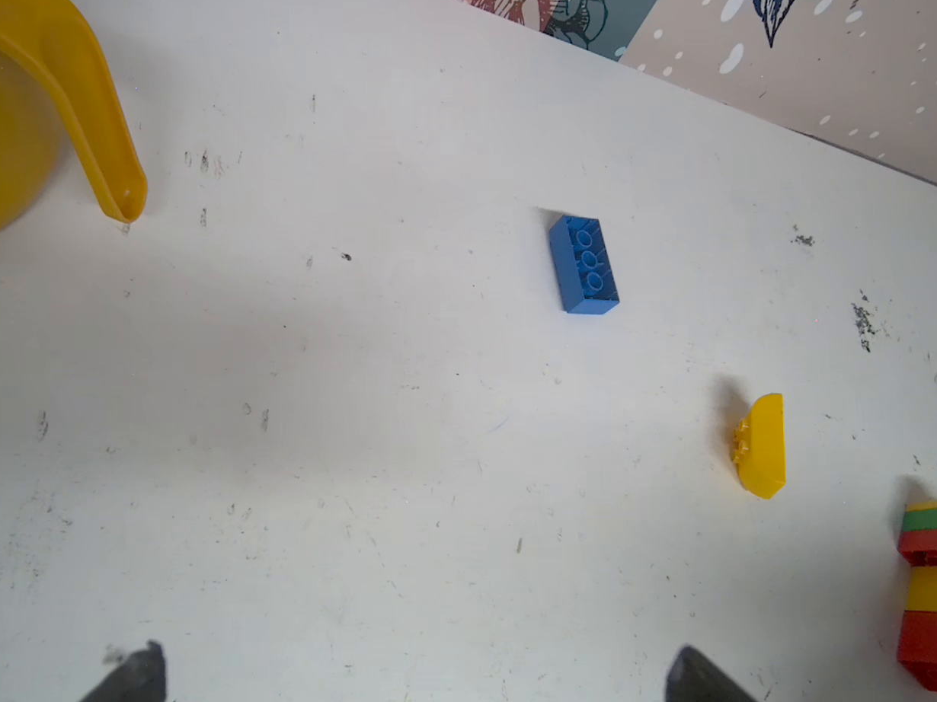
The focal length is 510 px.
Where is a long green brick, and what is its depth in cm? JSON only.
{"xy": [921, 520], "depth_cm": 40.6}
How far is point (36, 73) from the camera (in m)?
0.172
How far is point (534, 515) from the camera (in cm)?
30.6
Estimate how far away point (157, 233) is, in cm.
28.2
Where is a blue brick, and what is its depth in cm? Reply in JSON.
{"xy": [576, 241], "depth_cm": 36.3}
